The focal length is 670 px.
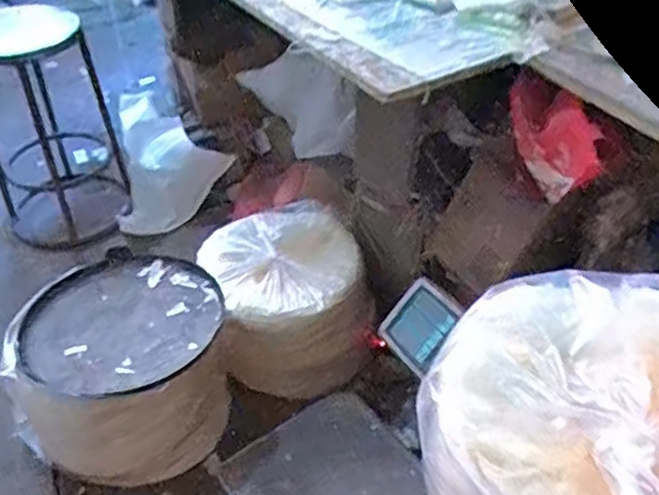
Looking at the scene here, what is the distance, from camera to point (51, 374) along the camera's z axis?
126.8cm

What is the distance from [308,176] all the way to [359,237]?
0.21m

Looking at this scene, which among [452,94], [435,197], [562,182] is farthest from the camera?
[435,197]

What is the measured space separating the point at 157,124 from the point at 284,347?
3.426 ft

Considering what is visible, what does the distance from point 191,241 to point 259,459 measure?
0.97 metres

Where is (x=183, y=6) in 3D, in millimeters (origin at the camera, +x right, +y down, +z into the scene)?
(-430, -708, 1957)

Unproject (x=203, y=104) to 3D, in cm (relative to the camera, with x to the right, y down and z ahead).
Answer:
(-39.3, -44.5, 207.9)

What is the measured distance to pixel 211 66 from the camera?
206.1 cm

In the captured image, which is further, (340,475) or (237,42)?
(237,42)

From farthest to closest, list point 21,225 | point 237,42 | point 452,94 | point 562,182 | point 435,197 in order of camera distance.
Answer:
point 21,225 > point 237,42 > point 435,197 > point 452,94 > point 562,182

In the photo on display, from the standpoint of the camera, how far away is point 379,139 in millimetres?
1470

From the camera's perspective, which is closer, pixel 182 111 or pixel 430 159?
pixel 430 159

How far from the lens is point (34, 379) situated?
1.23m

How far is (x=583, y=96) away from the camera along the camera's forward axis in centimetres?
106.8

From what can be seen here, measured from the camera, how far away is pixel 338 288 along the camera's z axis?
1.47 meters

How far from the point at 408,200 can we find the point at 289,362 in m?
0.45

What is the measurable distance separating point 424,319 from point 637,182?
44.1 centimetres

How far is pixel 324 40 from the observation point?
115.1 cm

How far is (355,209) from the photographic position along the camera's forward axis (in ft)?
5.28

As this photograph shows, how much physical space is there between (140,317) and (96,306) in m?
0.10

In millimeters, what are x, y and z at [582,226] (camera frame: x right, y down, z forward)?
(456, -39, 1201)

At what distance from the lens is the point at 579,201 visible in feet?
3.87

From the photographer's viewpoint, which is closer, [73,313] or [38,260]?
[73,313]
